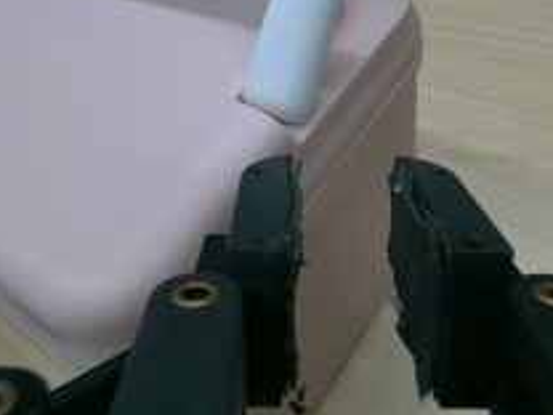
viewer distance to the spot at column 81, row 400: 7 cm
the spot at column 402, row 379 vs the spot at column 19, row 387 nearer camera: The spot at column 19, row 387
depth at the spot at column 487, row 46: 37 cm
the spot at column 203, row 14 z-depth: 18 cm
